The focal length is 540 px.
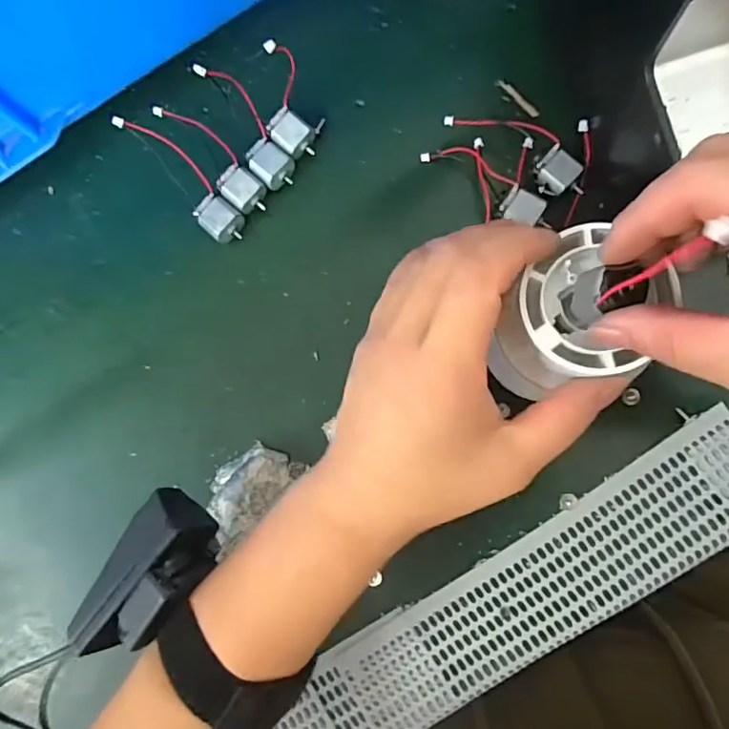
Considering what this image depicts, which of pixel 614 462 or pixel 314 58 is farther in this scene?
pixel 314 58

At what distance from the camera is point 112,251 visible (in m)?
0.321

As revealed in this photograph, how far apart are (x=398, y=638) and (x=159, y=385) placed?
0.185 m

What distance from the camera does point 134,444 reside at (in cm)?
30.5

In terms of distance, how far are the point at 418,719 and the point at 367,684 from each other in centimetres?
2.8

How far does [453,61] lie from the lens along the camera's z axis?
0.295 meters

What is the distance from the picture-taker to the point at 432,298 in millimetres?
183

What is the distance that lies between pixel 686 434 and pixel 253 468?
0.216 m

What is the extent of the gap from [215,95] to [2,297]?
0.173 meters

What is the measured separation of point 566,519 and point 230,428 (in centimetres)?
18.0

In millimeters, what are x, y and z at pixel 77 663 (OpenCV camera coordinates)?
(-164, 171, 311)

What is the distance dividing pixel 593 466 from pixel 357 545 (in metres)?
0.134

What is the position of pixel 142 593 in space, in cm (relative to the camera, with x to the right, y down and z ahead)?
(-9.2, 9.5, 22.7)

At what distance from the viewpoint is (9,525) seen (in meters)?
0.310

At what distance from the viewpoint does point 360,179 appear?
29.7 centimetres

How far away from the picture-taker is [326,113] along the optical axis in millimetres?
299

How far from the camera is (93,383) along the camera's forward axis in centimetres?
31.1

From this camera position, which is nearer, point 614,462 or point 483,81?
point 614,462

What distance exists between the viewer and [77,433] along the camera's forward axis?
1.013ft

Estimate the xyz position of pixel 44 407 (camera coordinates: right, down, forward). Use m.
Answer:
(-0.182, 0.025, 0.310)
